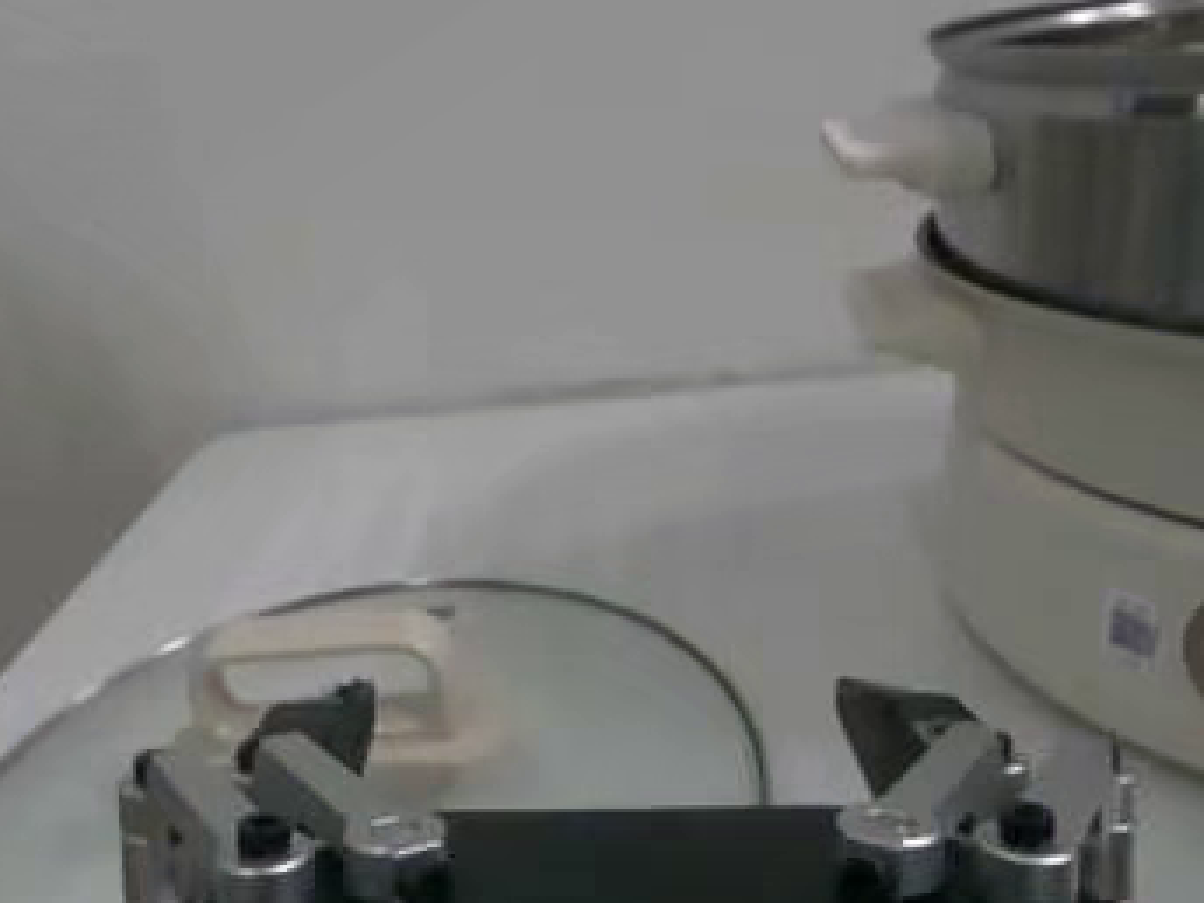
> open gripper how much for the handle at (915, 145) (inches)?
That'd be about 2.1 in.
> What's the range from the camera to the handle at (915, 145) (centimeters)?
35.8 cm or so.
